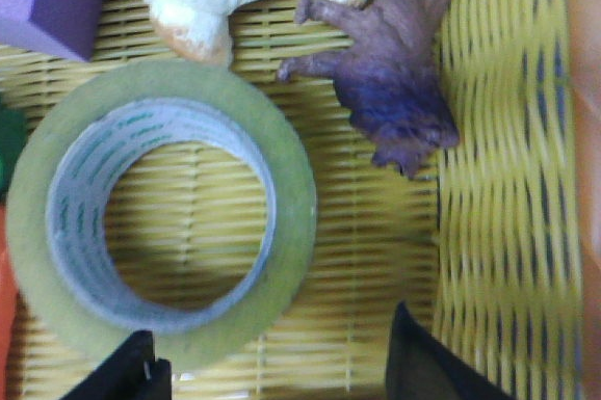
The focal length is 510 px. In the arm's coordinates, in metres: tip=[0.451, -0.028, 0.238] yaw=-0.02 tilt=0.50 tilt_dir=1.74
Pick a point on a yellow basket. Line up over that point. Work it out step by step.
Yellow basket: pixel (472, 241)
Spot straight below the gripper: (302, 330)
Offset right in the image ≈ 0.069 m
Offset up in the image ≈ 0.036 m
Image right, in the arm's axes = (cos(yaw), sin(yaw)) = (cos(-0.02), sin(-0.02)) = (1.000, -0.020)
Image up, in the arm's axes = (-sin(yaw), cos(yaw)) = (0.020, 1.000)
Move = offset right * image right + offset up * image up = 0.069 * (1.000, -0.020) + 0.036 * (0.020, 1.000) = (0.070, 0.035) m
Target = tip + move = (0.451, -0.028) + (0.070, 0.035) = (0.521, 0.007) m
Distance to move = sqrt(0.070^2 + 0.035^2) = 0.078 m
Lined up already (within 0.02 m)? 0.078 >= 0.02, so no
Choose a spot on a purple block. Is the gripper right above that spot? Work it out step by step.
Purple block: pixel (52, 21)
Spot straight below the gripper: (302, 330)
Offset right in the image ≈ -0.091 m
Offset up in the image ≈ 0.123 m
Image right, in the arm's axes = (cos(yaw), sin(yaw)) = (cos(-0.02), sin(-0.02)) = (1.000, -0.020)
Image up, in the arm's axes = (-sin(yaw), cos(yaw)) = (0.020, 1.000)
Move = offset right * image right + offset up * image up = -0.091 * (1.000, -0.020) + 0.123 * (0.020, 1.000) = (-0.089, 0.125) m
Target = tip + move = (0.451, -0.028) + (-0.089, 0.125) = (0.362, 0.097) m
Distance to move = sqrt((-0.089)^2 + 0.125^2) = 0.153 m
Lined up (within 0.02 m)? 0.153 >= 0.02, so no
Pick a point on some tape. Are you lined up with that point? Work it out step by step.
Tape: pixel (145, 106)
Spot straight below the gripper: (302, 330)
Offset right in the image ≈ -0.054 m
Offset up in the image ≈ 0.086 m
Image right, in the arm's axes = (cos(yaw), sin(yaw)) = (cos(-0.02), sin(-0.02)) = (1.000, -0.020)
Image up, in the arm's axes = (-sin(yaw), cos(yaw)) = (0.020, 1.000)
Move = offset right * image right + offset up * image up = -0.054 * (1.000, -0.020) + 0.086 * (0.020, 1.000) = (-0.052, 0.087) m
Target = tip + move = (0.451, -0.028) + (-0.052, 0.087) = (0.399, 0.059) m
Distance to move = sqrt((-0.052)^2 + 0.087^2) = 0.101 m
Lined up (within 0.02 m)? 0.101 >= 0.02, so no
